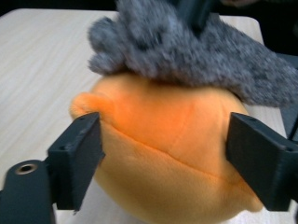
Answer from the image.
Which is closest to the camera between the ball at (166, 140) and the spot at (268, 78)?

ball at (166, 140)

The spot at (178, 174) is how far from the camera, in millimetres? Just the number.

102

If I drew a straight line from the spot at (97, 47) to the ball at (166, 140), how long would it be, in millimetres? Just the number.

78

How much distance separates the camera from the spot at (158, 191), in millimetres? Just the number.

104

